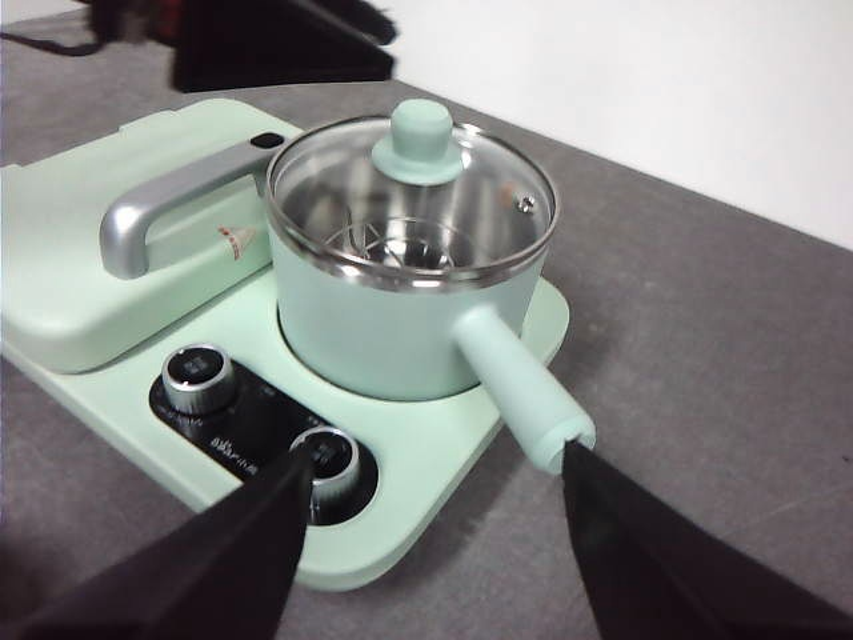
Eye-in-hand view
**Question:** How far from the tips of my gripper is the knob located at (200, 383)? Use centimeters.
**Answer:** 21 centimeters

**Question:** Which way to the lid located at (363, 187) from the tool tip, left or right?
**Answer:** left

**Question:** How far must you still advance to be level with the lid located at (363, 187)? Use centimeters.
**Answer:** 26 centimeters

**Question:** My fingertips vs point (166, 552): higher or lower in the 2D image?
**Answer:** higher

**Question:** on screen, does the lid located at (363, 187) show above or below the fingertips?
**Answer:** above

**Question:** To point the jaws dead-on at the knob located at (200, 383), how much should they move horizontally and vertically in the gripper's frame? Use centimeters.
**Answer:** 12 centimeters to the left; 7 centimeters down

